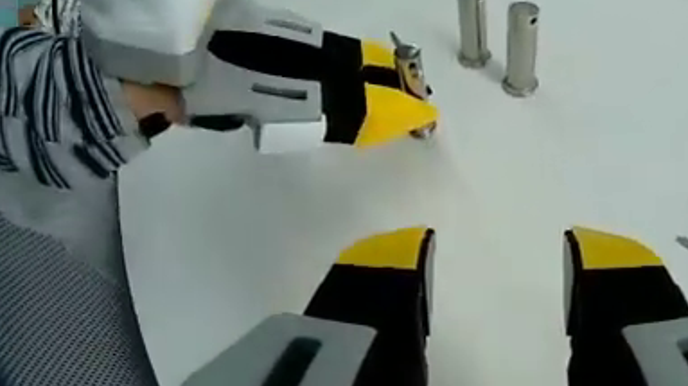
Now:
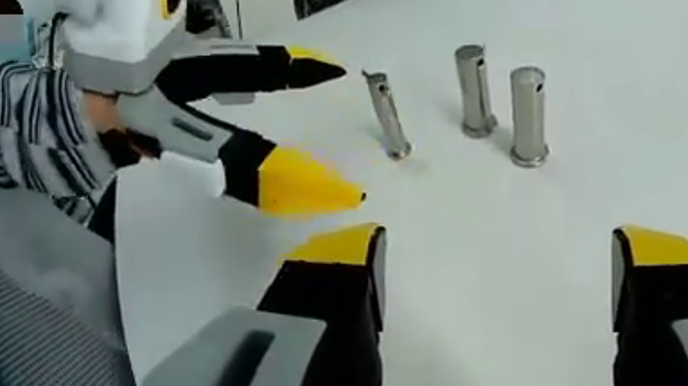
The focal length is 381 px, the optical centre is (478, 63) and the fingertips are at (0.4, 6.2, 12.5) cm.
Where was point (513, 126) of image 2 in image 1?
[507, 57]
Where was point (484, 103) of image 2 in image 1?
[480, 35]
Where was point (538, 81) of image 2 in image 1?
[532, 15]
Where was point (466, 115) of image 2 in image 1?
[463, 46]
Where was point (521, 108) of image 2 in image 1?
[515, 41]
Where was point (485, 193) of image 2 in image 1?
[478, 121]
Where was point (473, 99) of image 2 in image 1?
[471, 31]
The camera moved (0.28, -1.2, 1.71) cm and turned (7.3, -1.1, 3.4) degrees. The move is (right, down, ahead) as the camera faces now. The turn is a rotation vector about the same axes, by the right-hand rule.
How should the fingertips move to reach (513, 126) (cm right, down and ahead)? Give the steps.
Same point in image 1: (507, 57)
Lens distortion: small
Without the rotation = (507, 57) rotated by (-7.3, 1.1, -3.4) degrees = (516, 104)
Parallax in y = 104 - 126 = -22 px
Pixels from centre = 104 - 63 = 41 px
Depth = (focal length * move down - pixels from centre * move ahead) / parallax = (381 * (-1.2) - 41 * 1.71) / (-22) = (-457.2 - 70.11) / (-22) = -527.31 / (-22) = 24.0 cm
Right of the camera = (x - centre x) * depth / focal length = (513 - 478) * 24.0 / 381 = 2.2 cm
Down from the camera = (y - centre y) * depth / focal length = (126 - 63) * 24.0 / 381 = 4.0 cm
Offset = (right, down, depth) - fingertips = (2.2, 4.0, 24.0) - (0.4, 6.2, 12.5) = (1.8, -2.2, 11.5) cm
Between the fingers? no
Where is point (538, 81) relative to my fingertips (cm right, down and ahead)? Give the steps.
Same point in image 1: (532, 15)
Lens distortion: small
Without the rotation = (532, 15) rotated by (-7.3, 1.1, -3.4) degrees = (538, 60)
Parallax in y = 60 - 81 = -21 px
Pixels from centre = 60 - 63 = -3 px
Depth = (focal length * move down - pixels from centre * move ahead) / parallax = (381 * (-1.2) - (-3) * 1.71) / (-21) = (-457.2 - (-5.13)) / (-21) = -452.07 / (-21) = 21.5 cm
Right of the camera = (x - centre x) * depth / focal length = (538 - 478) * 21.5 / 381 = 3.4 cm
Down from the camera = (y - centre y) * depth / focal length = (81 - 63) * 21.5 / 381 = 1.0 cm
Offset = (right, down, depth) - fingertips = (3.4, 1.0, 21.5) - (0.4, 6.2, 12.5) = (3.0, -5.2, 9.0) cm
Between the fingers? no
